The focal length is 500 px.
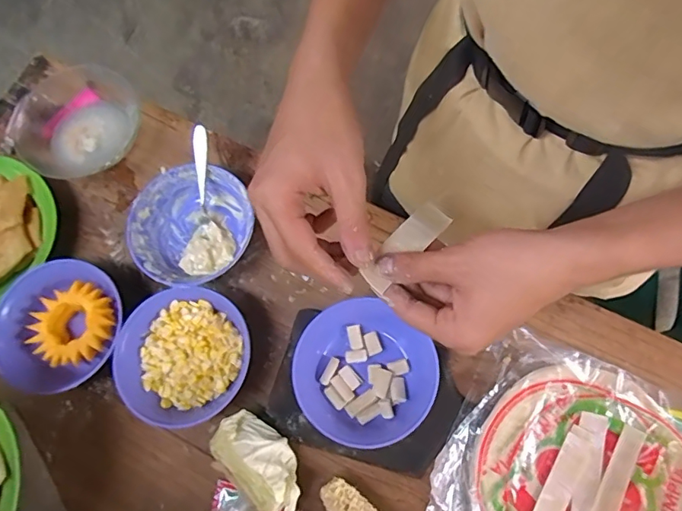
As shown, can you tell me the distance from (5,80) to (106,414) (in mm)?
2394

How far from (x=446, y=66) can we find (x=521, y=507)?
44.2 centimetres

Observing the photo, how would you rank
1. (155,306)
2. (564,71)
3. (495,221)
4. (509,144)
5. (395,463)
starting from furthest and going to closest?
(155,306)
(395,463)
(495,221)
(509,144)
(564,71)

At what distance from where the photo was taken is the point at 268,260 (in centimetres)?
62.8

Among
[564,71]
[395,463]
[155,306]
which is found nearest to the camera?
[564,71]

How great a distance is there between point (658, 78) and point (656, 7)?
3.8 centimetres

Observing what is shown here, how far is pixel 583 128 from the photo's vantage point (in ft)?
1.014

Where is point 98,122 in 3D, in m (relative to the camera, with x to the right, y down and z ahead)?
(-0.339, -0.187, 0.723)

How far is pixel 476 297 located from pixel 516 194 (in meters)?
0.149

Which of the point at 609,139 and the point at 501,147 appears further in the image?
the point at 501,147

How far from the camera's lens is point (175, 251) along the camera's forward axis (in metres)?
0.653

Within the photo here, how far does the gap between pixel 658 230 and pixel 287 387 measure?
409 millimetres

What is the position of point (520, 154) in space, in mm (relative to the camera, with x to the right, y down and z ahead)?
(137, -77, 373)

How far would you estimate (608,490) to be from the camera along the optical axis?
494 millimetres

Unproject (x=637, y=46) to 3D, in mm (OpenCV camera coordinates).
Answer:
(148, -104, 240)

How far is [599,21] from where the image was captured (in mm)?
246

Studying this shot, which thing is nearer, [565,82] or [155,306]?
[565,82]

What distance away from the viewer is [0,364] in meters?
0.603

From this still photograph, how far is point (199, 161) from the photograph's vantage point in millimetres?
625

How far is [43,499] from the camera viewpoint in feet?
1.940

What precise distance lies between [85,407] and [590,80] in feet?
2.084

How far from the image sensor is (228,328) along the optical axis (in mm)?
591
